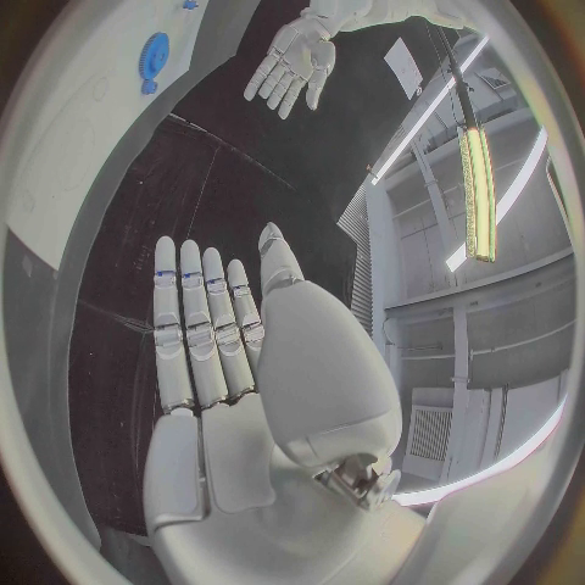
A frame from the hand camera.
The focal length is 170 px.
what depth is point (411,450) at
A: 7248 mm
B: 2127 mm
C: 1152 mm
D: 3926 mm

C

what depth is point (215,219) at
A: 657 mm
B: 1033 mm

A

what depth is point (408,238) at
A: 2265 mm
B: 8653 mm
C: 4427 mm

A

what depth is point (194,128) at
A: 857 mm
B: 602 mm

B

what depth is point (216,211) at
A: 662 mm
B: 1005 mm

A

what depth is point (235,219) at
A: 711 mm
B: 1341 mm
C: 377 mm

A

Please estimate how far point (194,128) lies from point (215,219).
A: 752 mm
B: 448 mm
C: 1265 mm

B

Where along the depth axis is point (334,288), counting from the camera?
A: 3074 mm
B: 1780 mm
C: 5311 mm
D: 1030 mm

D

